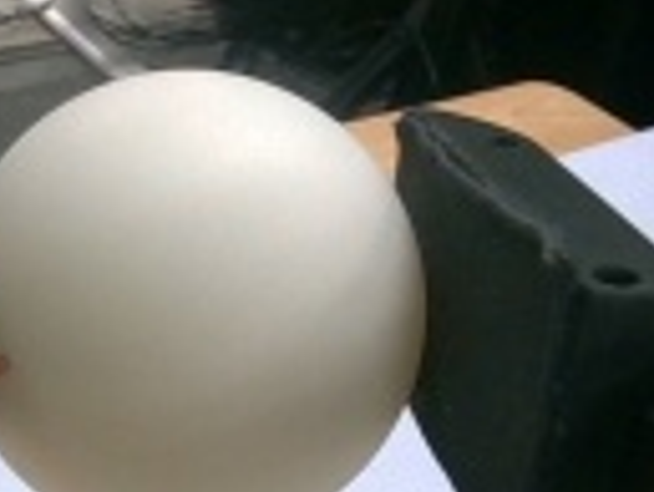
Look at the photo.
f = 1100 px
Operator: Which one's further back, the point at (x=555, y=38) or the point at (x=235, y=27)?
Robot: the point at (x=235, y=27)
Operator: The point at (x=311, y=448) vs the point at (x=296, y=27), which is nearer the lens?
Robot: the point at (x=311, y=448)
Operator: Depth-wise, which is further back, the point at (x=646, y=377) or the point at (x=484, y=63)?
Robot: the point at (x=484, y=63)
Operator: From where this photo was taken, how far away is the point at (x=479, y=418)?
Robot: 0.10 metres
